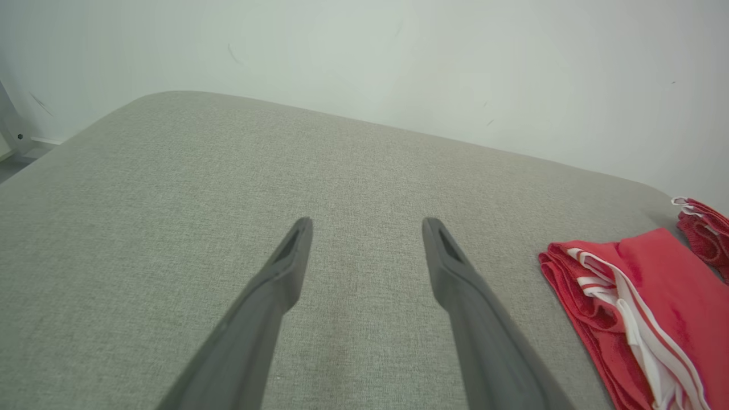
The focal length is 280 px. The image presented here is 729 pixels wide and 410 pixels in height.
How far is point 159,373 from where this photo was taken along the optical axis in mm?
149

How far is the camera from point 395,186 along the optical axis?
0.989 feet

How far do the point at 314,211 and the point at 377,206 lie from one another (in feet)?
0.20

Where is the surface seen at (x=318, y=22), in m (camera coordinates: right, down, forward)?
(-0.079, -0.326, 0.511)

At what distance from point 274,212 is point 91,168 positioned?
0.596 ft

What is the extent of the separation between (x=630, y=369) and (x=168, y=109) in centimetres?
54.5

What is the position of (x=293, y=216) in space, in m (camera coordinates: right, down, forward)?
(-0.059, 0.017, 0.240)

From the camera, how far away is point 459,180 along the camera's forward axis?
341 mm

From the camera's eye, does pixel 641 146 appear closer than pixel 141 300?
No

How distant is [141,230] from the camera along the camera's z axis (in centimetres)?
20.7

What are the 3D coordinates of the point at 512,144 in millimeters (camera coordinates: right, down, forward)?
(373, -129, 676)

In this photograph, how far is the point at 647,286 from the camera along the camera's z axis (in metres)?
0.24

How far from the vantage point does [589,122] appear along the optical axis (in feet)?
2.11

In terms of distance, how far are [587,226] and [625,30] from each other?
1.611ft

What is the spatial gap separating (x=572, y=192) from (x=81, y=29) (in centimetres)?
91.5

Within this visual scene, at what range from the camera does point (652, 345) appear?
19.1 cm

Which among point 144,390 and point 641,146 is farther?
point 641,146

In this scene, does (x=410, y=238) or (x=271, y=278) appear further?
(x=410, y=238)

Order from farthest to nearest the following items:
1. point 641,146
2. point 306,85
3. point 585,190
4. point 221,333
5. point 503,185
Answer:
point 641,146 > point 306,85 > point 585,190 > point 503,185 > point 221,333

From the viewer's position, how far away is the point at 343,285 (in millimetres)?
203

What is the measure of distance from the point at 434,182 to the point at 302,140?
16.7 cm

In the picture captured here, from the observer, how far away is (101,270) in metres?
0.18

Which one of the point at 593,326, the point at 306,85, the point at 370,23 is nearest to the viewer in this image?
the point at 593,326
